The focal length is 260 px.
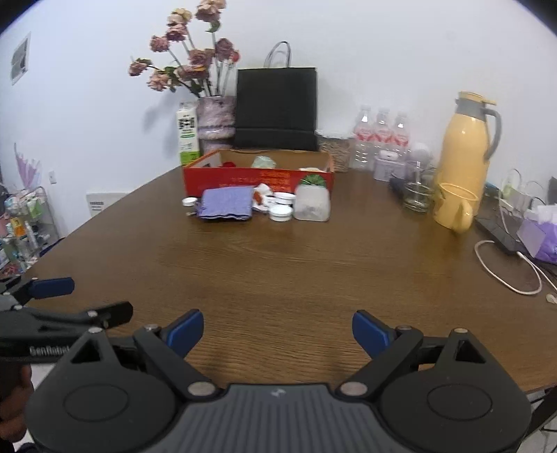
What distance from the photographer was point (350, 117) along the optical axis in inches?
29.74

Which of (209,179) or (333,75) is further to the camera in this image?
(333,75)

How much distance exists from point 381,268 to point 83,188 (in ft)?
5.09

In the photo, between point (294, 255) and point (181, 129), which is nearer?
point (294, 255)

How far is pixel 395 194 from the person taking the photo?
0.61 metres

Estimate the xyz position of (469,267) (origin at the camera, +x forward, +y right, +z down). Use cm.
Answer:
(34.8, 31.6, 2.7)

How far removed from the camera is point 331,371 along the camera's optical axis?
214 mm

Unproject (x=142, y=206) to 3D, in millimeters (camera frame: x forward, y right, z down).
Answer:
(538, -318, -105)

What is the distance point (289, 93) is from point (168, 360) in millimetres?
778

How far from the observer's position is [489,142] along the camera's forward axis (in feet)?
1.42

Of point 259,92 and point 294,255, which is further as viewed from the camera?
point 259,92

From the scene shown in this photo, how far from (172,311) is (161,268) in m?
0.09

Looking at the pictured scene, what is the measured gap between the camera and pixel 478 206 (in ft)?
1.68

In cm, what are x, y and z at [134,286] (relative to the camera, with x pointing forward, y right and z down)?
(30.7, -19.4, 4.7)

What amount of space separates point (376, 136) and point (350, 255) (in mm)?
555

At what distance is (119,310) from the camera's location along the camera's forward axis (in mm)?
173

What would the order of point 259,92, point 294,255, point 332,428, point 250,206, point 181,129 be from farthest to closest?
point 181,129 > point 259,92 > point 250,206 > point 294,255 > point 332,428

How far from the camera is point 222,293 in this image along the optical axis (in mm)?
304

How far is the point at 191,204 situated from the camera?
522mm

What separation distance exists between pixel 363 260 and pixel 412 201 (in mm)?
268

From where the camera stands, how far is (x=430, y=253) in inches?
15.14

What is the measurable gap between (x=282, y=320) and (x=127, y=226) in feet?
1.24

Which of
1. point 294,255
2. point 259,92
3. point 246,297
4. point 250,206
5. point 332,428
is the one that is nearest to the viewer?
point 332,428
